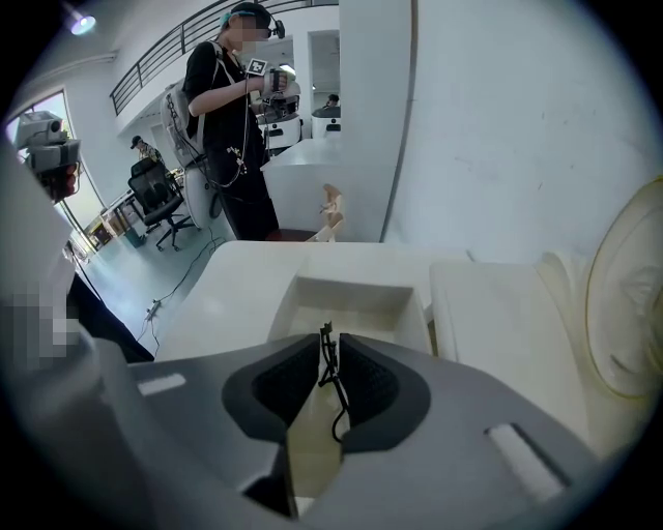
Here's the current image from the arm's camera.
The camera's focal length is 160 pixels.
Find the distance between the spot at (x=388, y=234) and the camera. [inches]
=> around 33.2 in
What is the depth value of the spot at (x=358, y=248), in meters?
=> around 0.259 m
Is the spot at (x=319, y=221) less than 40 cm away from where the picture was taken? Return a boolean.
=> false
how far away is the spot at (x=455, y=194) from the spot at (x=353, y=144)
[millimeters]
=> around 470 mm
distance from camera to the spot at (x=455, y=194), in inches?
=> around 11.7 in
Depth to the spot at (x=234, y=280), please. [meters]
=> around 0.227 m
